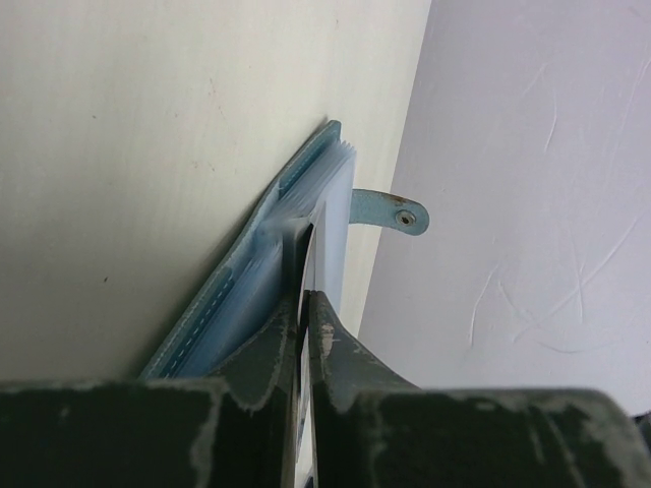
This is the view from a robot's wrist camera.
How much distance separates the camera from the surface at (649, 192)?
Somewhere near 50.5 centimeters.
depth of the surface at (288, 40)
Maybe 12.1 centimeters.
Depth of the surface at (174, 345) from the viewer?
Approximately 9.4 centimeters.
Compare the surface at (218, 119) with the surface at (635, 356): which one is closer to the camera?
That would be the surface at (218, 119).
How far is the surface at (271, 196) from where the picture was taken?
13.4 centimeters, roughly.
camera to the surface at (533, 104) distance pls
Estimated at 52.2 centimeters.
